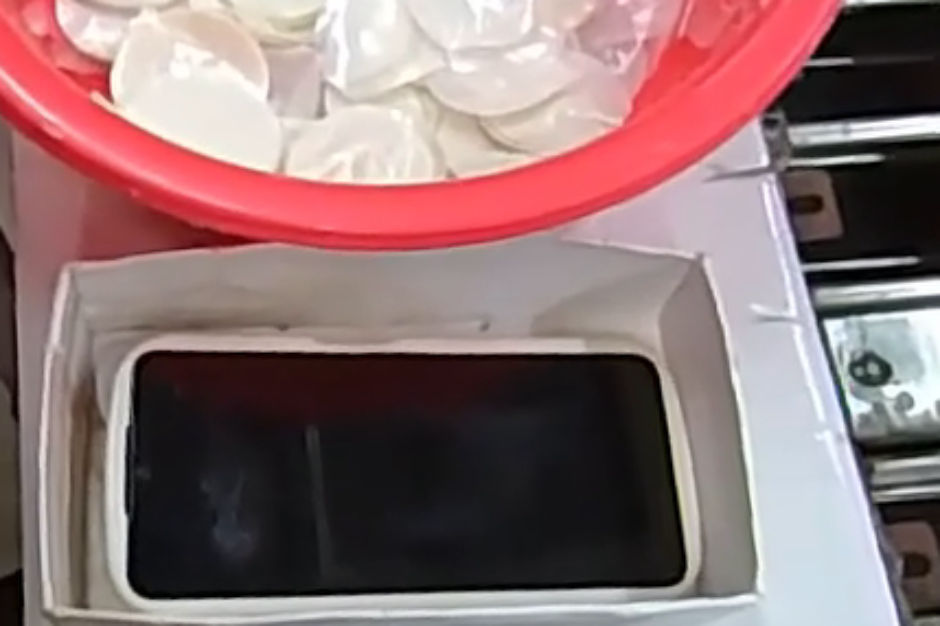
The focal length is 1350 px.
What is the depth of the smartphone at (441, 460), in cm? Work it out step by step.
Edges: (123, 475), (678, 478)
Actual size parallel to the image plane: about 15.9 cm
Size in the image = sqrt((678 - 123)^2 + (478 - 475)^2) = 555 px
Distance = focal length * actual size / size in the image = 1350 * 15.9 / 555 = 38.7 cm
